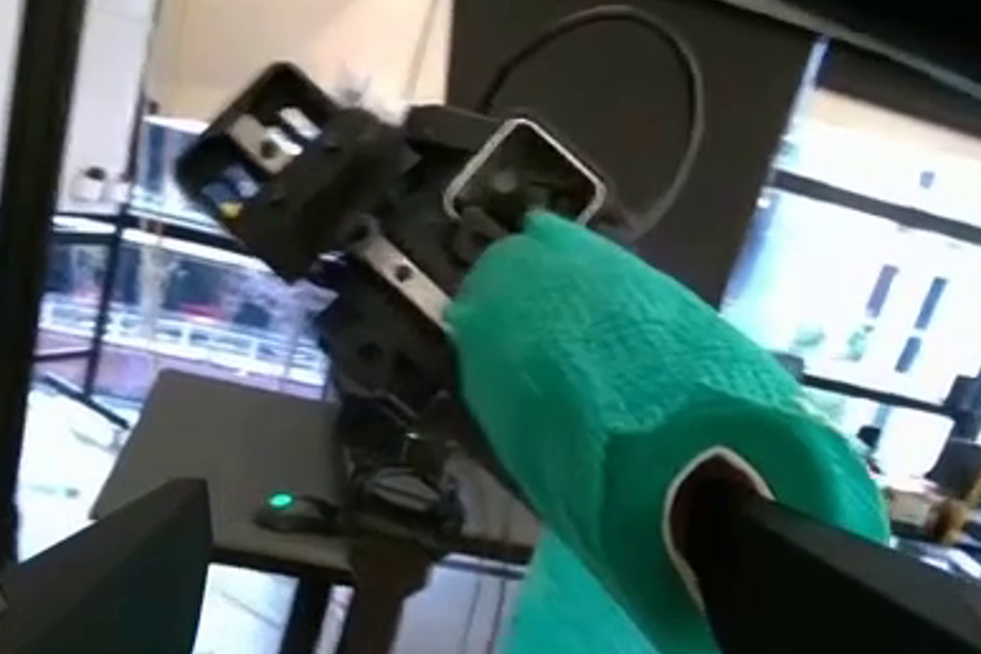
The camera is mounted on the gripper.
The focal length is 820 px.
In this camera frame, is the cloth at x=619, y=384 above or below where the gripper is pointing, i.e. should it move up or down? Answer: Up.
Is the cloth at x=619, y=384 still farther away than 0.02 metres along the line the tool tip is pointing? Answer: No.
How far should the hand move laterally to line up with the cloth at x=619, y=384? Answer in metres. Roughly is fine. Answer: Right: 0.02 metres.
